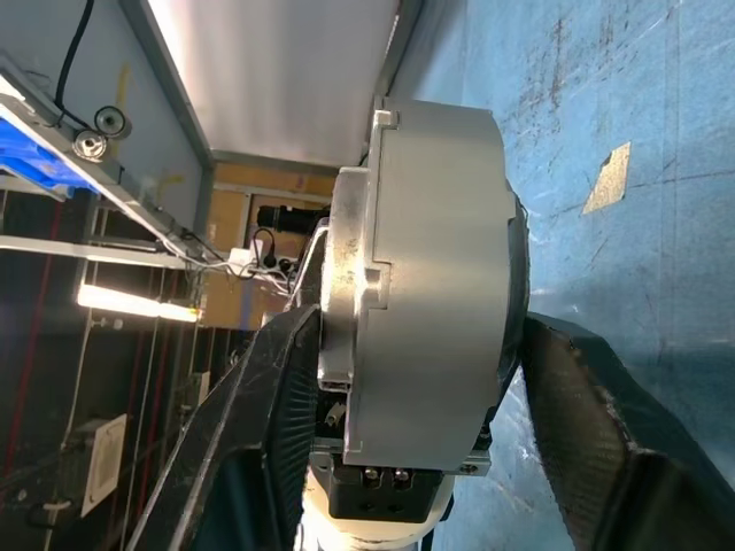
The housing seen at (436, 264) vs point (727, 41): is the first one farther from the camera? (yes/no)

no

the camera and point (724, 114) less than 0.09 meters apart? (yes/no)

no

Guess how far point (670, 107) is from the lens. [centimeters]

16.8

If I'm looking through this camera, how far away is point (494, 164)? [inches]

3.7

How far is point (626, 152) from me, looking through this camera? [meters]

0.188

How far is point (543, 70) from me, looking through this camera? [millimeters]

271

